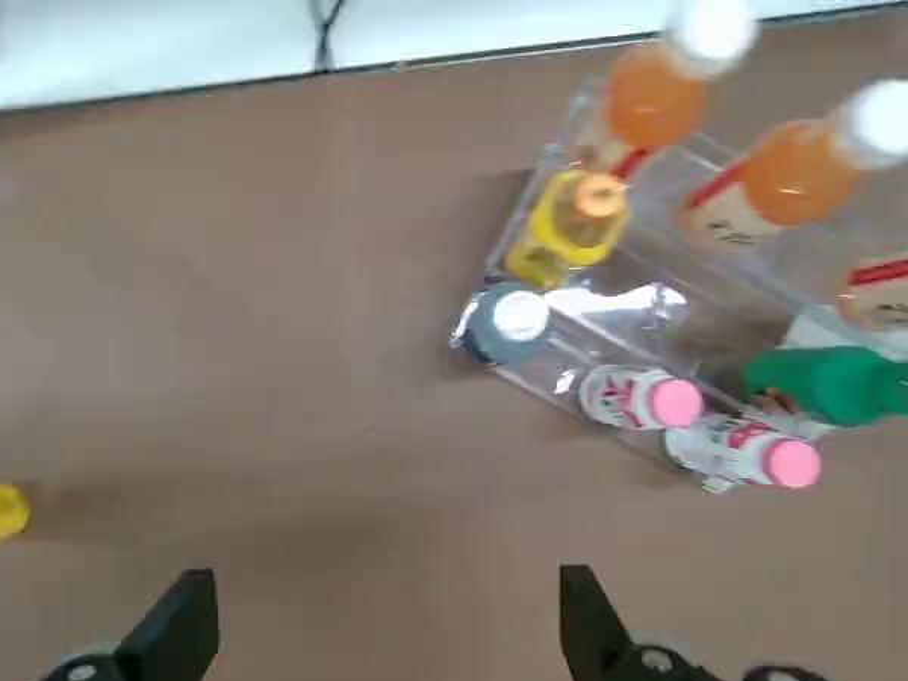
**Sweeping the green bottle at column 845, row 385 closer to the small white-and-red bottle at column 627, row 397: fingers go on which side of the green bottle at column 845, row 385, right or left, in the camera view?**
right

**Tap the green bottle at column 845, row 385 on its left side, camera view. Does the green bottle at column 845, row 385 end up farther or closer, relative to the small white-and-red bottle at column 627, row 397?**
farther

